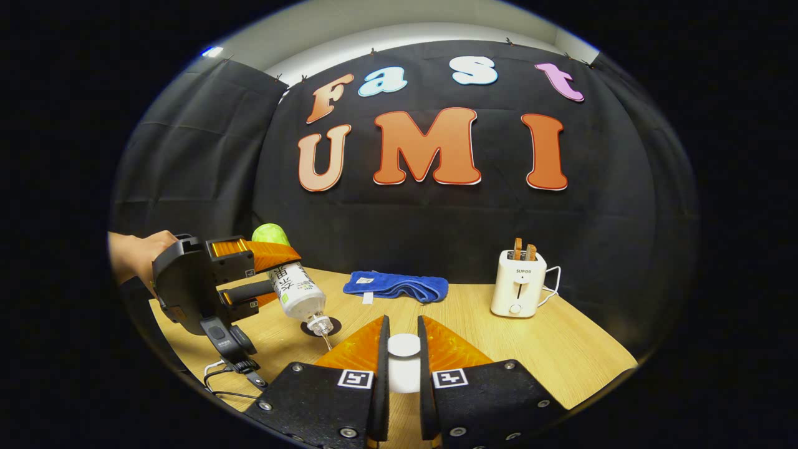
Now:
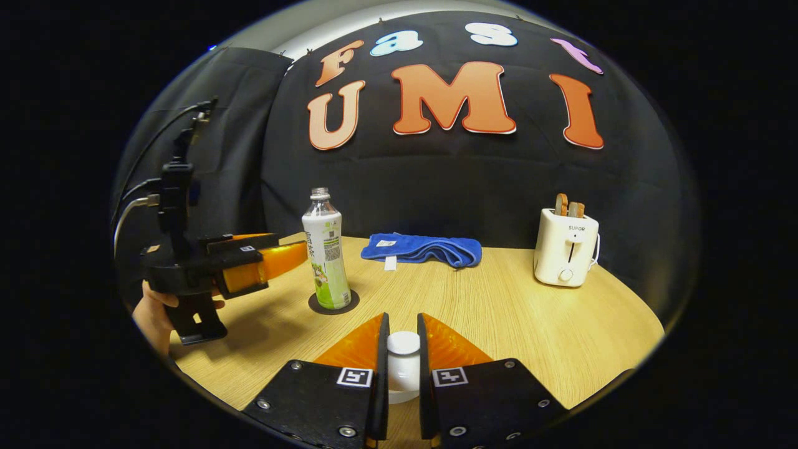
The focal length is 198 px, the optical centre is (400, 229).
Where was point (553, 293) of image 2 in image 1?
[505, 323]
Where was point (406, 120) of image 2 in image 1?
[384, 171]
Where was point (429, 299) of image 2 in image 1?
[397, 328]
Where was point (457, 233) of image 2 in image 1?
[427, 272]
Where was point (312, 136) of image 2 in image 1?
[301, 176]
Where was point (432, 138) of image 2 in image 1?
[406, 188]
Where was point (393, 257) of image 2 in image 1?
[370, 293]
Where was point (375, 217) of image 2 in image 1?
[356, 256]
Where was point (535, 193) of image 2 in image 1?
[496, 236]
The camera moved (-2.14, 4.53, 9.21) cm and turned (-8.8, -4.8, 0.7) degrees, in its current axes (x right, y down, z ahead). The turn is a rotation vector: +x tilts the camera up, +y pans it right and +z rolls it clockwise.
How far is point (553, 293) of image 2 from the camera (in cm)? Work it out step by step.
In image 1: (505, 323)
Lens distortion: too large to triangulate
Depth by eye ≈ 27.7 cm
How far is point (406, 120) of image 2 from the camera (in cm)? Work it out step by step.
In image 1: (384, 171)
Lens distortion: too large to triangulate
Depth by eye ≈ 49.9 cm
